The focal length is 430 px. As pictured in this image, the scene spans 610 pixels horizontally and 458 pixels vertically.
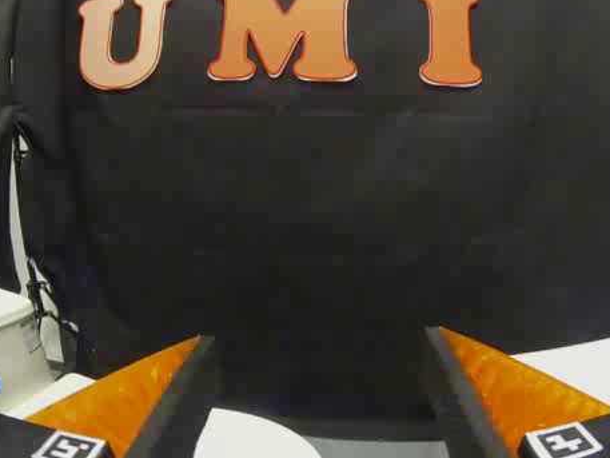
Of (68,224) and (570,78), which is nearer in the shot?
(570,78)

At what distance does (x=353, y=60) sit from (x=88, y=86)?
865 mm

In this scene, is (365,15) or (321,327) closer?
(365,15)

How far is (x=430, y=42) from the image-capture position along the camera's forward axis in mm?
1016

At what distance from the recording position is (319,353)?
1.295 meters

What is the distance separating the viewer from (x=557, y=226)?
3.563 ft

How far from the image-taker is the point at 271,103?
1116 millimetres

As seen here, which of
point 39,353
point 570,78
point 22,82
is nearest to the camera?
point 39,353

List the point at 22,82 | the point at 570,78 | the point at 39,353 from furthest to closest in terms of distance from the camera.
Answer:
the point at 22,82
the point at 570,78
the point at 39,353

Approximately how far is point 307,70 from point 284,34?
13.8cm

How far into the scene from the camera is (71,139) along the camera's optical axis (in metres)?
1.277

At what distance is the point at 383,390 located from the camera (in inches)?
51.50

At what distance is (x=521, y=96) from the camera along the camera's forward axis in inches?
40.09

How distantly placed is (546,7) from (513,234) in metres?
0.775

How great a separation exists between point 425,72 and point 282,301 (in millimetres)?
843

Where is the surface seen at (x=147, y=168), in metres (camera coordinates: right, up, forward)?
(-0.480, 0.194, 1.236)

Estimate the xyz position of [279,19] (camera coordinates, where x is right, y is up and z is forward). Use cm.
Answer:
(-7.6, 65.5, 105.1)

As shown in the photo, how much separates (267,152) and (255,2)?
0.502 metres

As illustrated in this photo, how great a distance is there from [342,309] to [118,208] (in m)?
0.780

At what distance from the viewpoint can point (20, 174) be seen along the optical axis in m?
1.311

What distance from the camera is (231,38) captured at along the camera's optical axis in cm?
108.3

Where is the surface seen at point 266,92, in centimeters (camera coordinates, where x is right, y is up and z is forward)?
(-10.8, 42.0, 111.1)

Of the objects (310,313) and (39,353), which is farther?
(310,313)
